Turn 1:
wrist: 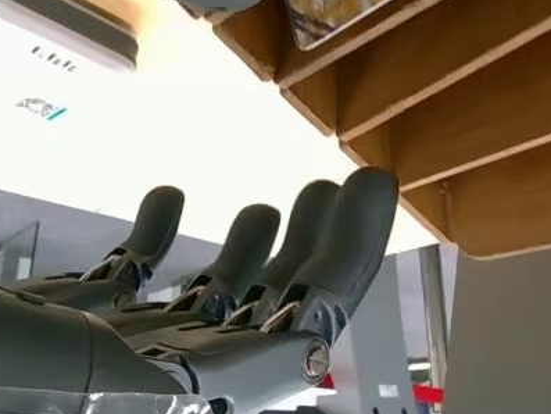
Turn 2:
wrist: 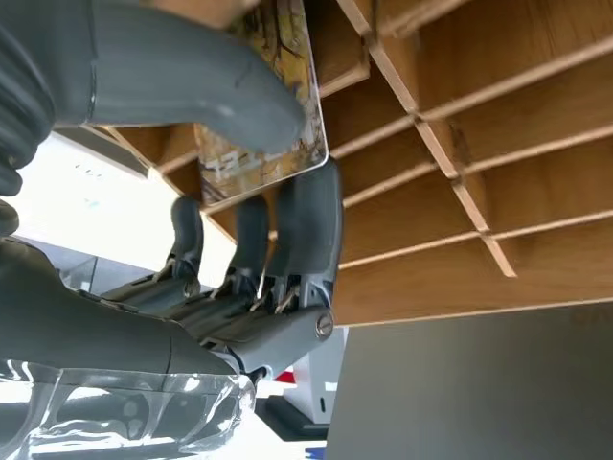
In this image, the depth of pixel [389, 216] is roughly 16 centimeters.
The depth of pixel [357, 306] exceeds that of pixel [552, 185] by 7 centimeters.
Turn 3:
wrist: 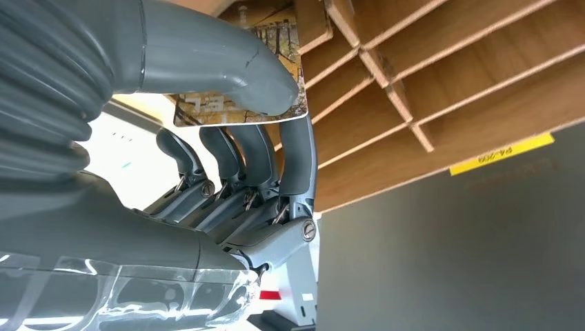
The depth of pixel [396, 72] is 13 centimeters.
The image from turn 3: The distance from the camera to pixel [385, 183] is 18 centimeters.
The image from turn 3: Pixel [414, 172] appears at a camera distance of 17 centimeters.
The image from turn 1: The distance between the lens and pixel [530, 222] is 17 centimeters.
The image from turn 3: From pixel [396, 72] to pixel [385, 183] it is 7 centimeters.
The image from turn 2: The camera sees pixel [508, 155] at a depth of 10 centimeters.
